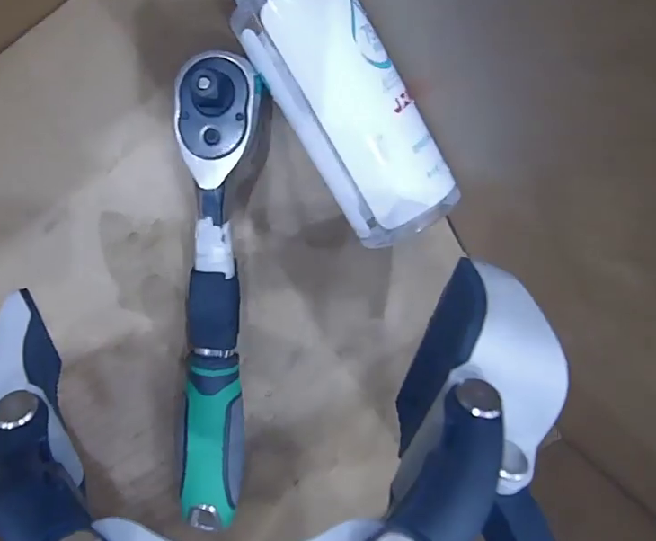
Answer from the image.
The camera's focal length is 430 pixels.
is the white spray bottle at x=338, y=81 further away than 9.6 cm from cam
Yes
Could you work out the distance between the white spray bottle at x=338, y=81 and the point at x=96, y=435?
Roughly 18.6 cm
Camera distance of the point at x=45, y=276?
Roughly 17.2 cm
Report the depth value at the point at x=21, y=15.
Roughly 13.2 cm
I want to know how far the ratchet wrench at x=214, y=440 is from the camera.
Roughly 16.9 cm
